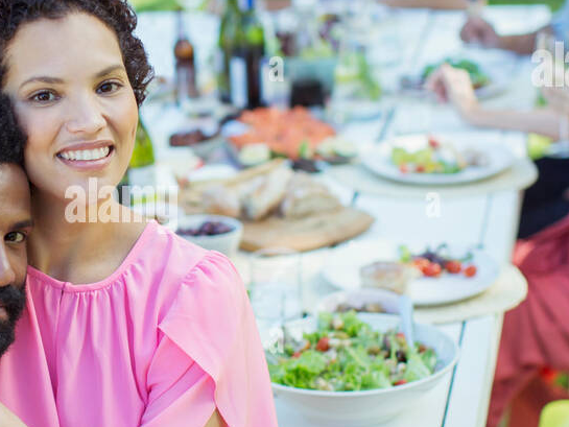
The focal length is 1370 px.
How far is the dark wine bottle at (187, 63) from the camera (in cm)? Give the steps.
Opposite edges: (178, 10), (187, 101)
True size ~ 27.1 cm
Size in the image = sqrt((187 - 178)**2 + (101 - 10)**2) = 91 px
Distance from the camera = focal length * true size / size in the image = 1370 * 27.1 / 91 = 408.0 cm
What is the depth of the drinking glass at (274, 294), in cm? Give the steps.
Opposite edges: (277, 252), (277, 325)
True size ~ 14.1 cm
Size in the image = 325 - 252 = 73 px
Distance from the camera = focal length * true size / size in the image = 1370 * 14.1 / 73 = 264.6 cm
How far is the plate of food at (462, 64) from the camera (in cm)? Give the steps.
Opposite edges: (416, 78), (492, 80)
True size ~ 22.2 cm
Size in the image = sqrt((492 - 416)**2 + (80 - 78)**2) = 76 px
Distance from the camera = focal length * true size / size in the image = 1370 * 22.2 / 76 = 400.2 cm
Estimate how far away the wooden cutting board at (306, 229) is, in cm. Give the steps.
Opposite edges: (240, 239), (372, 223)
True size ~ 28.6 cm
Size in the image = sqrt((372 - 240)**2 + (239 - 223)**2) = 133 px
Distance from the camera = focal length * true size / size in the image = 1370 * 28.6 / 133 = 294.6 cm
